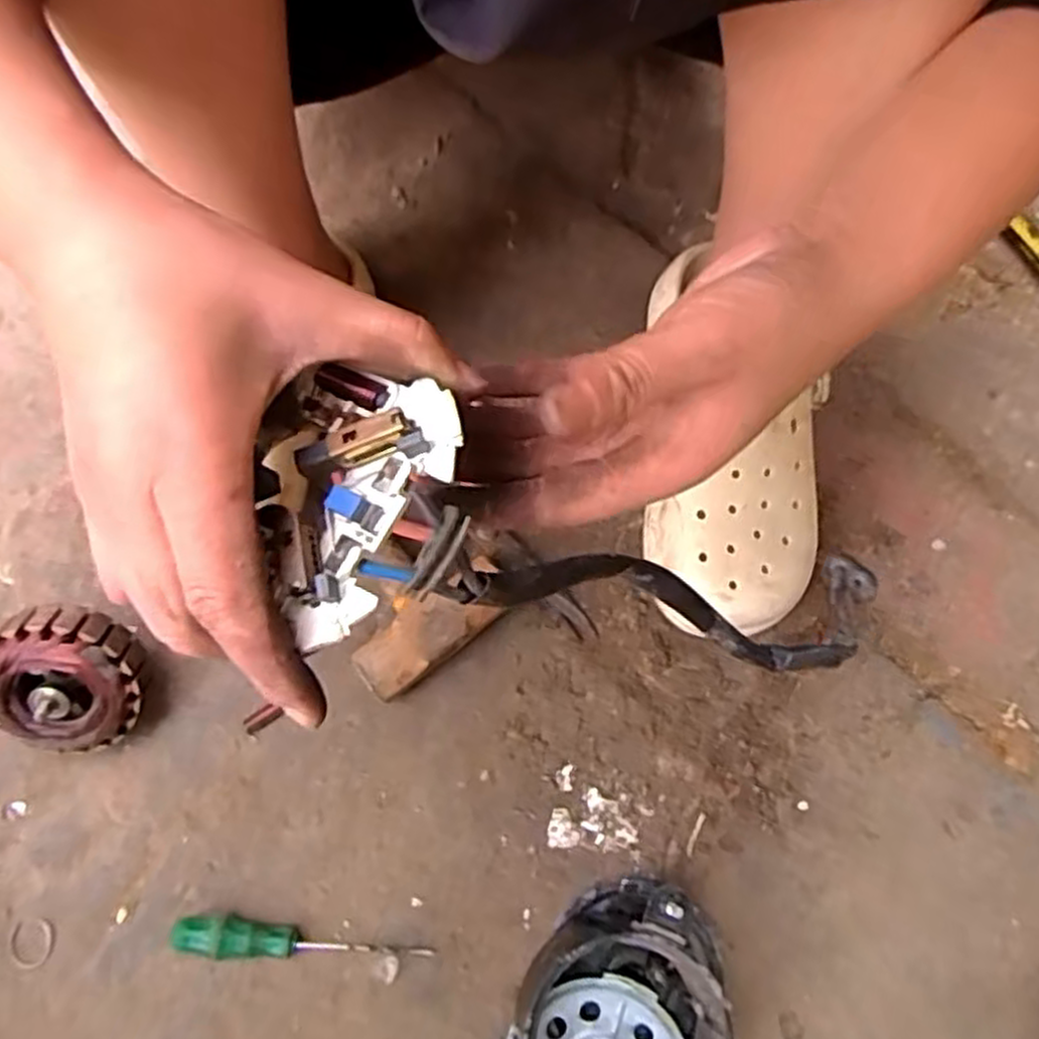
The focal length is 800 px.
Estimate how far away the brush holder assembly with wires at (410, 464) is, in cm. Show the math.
Edge pixels: (263, 558), (876, 578)
True size across the line of sight: about 23.7 cm
Apparent size = sqrt((876 - 263)^2 + (578 - 558)^2) = 613 px
Distance from the camera = focal length * true size / apparent size = 800 * 23.7 / 613 = 30.9 cm
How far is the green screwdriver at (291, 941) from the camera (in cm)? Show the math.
Edge pixels: (172, 948), (433, 950)
True size across the line of sight: about 15.0 cm
Apparent size = sqrt((433 - 172)^2 + (950 - 948)^2) = 261 px
Distance from the camera = focal length * true size / apparent size = 800 * 15.0 / 261 = 46.0 cm
